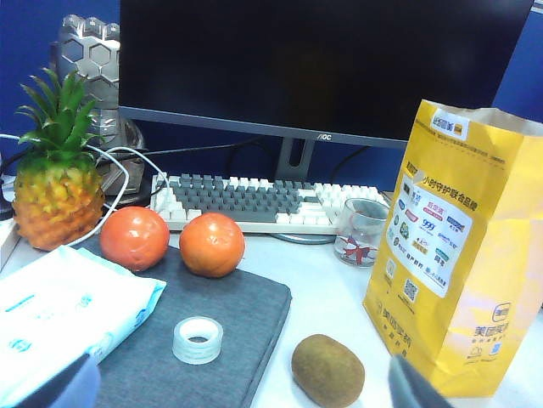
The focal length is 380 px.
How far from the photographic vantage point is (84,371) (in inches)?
3.42

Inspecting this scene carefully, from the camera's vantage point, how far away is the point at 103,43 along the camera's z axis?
0.534 metres

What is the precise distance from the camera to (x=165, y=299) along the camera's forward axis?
432mm

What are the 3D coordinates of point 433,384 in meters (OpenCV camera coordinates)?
(0.155, 0.180, 0.388)

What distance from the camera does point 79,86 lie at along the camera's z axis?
461mm

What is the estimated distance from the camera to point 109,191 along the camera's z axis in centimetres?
58.7

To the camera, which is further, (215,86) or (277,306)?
(215,86)

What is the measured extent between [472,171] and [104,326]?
0.344m

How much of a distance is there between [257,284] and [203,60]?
0.311 meters

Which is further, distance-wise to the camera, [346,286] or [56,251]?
[346,286]

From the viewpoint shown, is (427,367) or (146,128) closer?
(427,367)

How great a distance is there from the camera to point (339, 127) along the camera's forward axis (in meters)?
0.627

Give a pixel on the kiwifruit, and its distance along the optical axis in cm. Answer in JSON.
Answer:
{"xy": [327, 371], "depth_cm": 35.8}

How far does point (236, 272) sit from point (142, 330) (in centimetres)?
14.6

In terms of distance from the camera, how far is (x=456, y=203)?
352 mm

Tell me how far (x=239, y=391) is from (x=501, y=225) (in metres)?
0.264

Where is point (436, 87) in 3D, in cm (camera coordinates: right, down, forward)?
(26.0, -19.3, 63.9)

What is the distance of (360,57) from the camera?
1.913 ft
